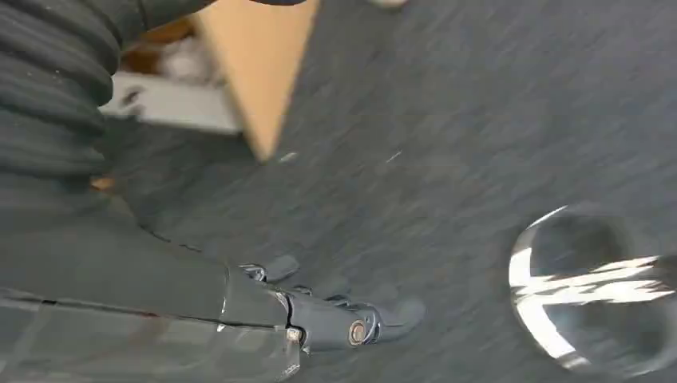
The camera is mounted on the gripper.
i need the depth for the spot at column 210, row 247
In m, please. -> 0.697m
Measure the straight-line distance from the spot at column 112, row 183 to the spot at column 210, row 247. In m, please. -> 0.273m
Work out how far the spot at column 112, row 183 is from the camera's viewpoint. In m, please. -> 0.748m
